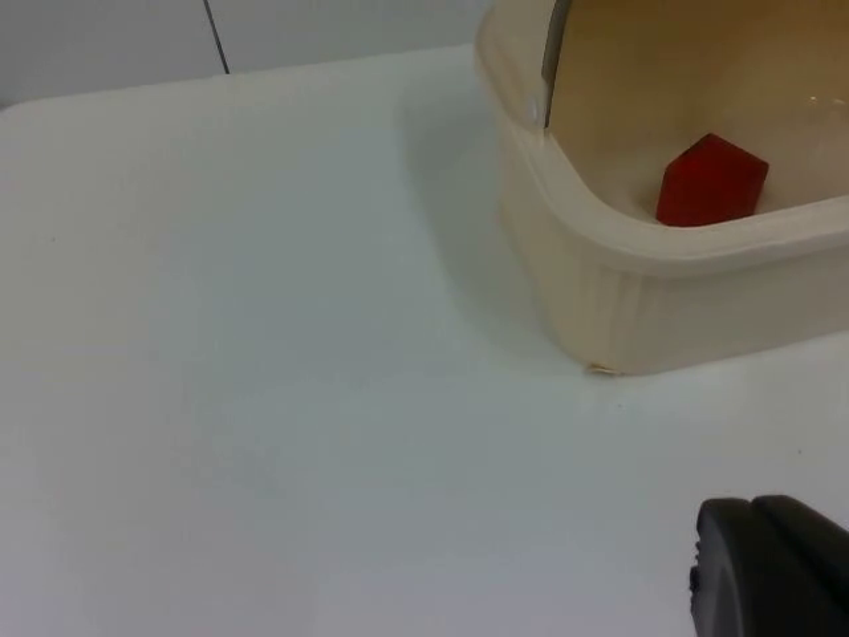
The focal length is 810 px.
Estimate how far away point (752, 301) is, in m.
0.46
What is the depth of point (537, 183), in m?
0.44
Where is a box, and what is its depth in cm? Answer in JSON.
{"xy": [663, 293], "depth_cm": 43.9}
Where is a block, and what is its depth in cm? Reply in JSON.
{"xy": [713, 179], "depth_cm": 54.7}
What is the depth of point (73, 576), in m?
0.45
